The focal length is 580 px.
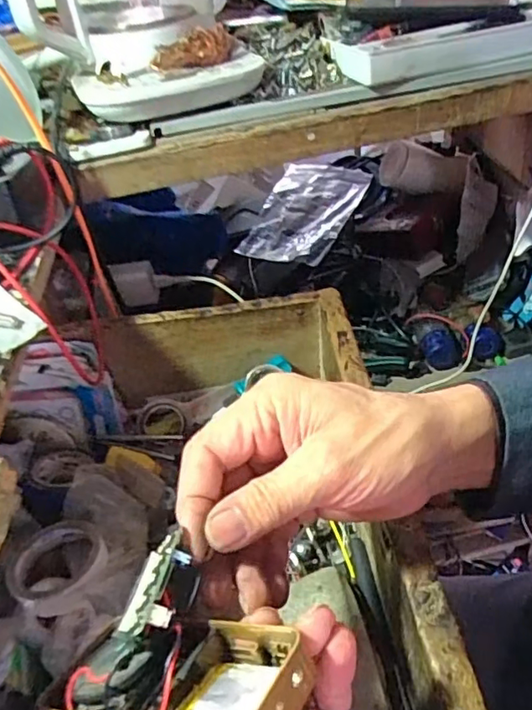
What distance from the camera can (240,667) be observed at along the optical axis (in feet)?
0.718

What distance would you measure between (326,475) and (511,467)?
111mm

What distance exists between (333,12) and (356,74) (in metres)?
0.121

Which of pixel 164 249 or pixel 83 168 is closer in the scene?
pixel 83 168

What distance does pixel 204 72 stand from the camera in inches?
19.93

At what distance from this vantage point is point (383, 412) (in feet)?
0.857

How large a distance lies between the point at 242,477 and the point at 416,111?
1.259 feet

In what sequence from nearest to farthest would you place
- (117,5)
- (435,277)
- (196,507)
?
(196,507) → (117,5) → (435,277)

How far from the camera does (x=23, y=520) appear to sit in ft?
1.381

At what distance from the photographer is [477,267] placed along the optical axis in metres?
0.805

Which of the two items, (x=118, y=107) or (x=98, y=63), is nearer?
(x=118, y=107)

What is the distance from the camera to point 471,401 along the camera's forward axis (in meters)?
0.277

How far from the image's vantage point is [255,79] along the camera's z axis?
1.679 ft

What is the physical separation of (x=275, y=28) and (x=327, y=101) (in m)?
0.157

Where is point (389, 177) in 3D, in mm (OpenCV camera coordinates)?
(183, -262, 841)

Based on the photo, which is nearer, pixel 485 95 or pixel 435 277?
pixel 485 95

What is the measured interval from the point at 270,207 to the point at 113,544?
608 millimetres

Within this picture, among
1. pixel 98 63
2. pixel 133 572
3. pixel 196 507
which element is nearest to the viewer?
pixel 196 507

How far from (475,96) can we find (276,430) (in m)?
0.399

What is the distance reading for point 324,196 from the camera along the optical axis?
88.7 centimetres

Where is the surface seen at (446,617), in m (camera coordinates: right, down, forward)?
(0.088, 0.128, 0.275)

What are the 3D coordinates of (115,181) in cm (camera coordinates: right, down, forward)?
(-12.6, -14.6, 49.9)

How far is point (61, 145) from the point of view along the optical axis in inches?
19.34
